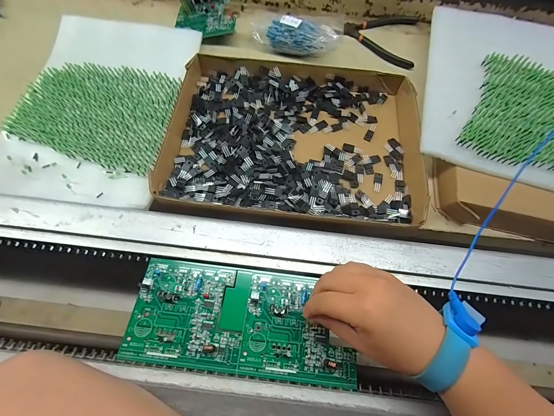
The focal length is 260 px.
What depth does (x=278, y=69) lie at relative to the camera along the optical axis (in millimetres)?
378

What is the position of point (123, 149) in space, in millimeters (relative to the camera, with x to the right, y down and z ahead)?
(-193, -74, 330)

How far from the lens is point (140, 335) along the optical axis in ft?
0.809

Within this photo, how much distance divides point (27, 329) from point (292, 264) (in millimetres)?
322

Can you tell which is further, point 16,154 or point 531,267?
point 16,154

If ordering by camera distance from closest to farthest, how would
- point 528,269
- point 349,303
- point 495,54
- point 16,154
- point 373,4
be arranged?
point 349,303 → point 528,269 → point 16,154 → point 495,54 → point 373,4

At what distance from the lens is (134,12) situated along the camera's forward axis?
453 millimetres

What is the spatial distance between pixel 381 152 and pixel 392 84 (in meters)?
0.113

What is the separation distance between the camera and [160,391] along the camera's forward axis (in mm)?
219

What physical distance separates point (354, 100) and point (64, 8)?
53.1 centimetres

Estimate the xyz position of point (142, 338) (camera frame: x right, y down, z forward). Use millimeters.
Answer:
(-126, 122, 245)

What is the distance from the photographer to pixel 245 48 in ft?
1.427

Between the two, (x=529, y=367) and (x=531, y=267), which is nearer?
(x=531, y=267)

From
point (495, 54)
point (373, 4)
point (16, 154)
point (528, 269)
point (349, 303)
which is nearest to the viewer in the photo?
point (349, 303)

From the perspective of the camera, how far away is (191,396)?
217 mm

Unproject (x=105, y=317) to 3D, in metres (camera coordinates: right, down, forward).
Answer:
(-0.229, 0.146, 0.350)

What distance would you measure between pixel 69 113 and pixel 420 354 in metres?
0.472

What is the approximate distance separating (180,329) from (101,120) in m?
0.286

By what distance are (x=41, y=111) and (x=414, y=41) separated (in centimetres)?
58.9

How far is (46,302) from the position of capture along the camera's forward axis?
360mm

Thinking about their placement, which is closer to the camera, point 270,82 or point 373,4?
point 270,82

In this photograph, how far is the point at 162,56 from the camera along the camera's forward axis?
1.430 feet

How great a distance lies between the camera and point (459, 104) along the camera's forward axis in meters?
0.340
